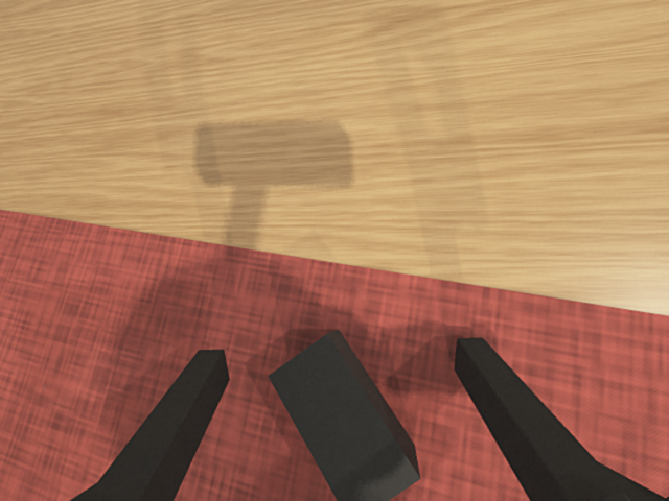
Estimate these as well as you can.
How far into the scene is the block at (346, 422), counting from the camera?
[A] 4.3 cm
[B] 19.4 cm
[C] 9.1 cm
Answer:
C
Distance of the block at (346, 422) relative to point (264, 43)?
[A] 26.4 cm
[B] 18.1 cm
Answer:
B
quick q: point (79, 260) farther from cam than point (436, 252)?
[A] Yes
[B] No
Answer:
A
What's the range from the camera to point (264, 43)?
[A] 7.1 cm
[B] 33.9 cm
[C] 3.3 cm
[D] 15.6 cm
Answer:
D
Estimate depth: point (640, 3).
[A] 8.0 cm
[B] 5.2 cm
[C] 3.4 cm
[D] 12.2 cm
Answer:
D
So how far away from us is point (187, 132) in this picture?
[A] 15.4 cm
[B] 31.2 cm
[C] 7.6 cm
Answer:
A
